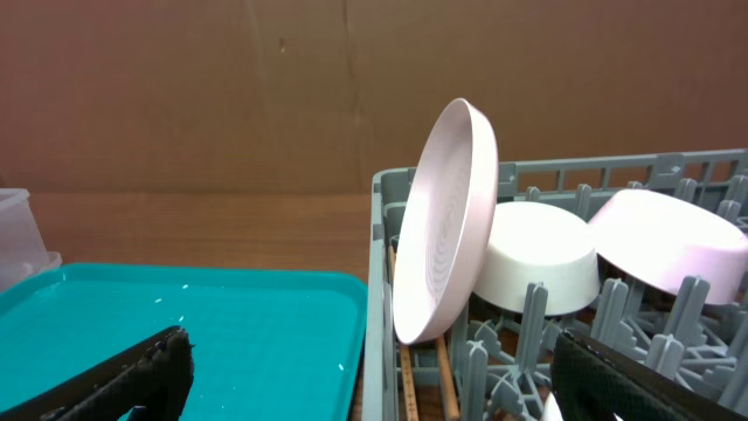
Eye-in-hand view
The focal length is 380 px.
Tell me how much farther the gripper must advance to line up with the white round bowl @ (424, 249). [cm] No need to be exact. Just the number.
21
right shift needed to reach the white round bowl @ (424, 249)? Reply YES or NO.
YES
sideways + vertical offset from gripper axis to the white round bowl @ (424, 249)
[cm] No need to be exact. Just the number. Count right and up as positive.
[5, -10]
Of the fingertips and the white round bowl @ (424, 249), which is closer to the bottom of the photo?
the fingertips
